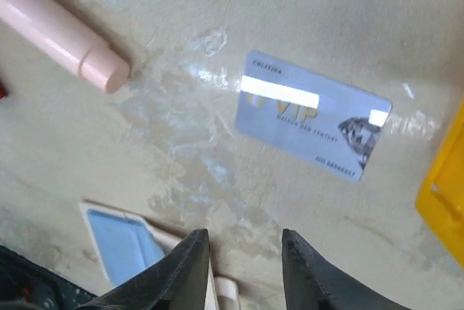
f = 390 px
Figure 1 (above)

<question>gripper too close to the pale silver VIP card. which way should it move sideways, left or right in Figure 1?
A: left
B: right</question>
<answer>A: left</answer>
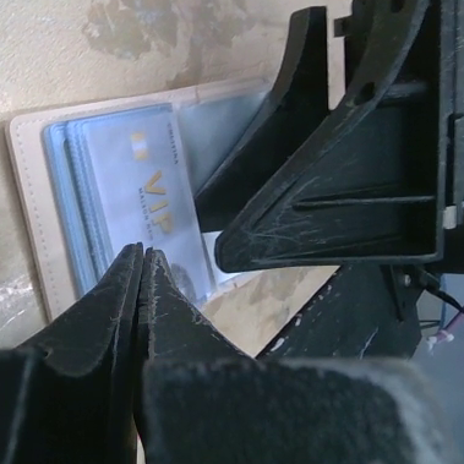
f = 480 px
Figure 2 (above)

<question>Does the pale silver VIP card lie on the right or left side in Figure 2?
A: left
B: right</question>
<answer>A: left</answer>
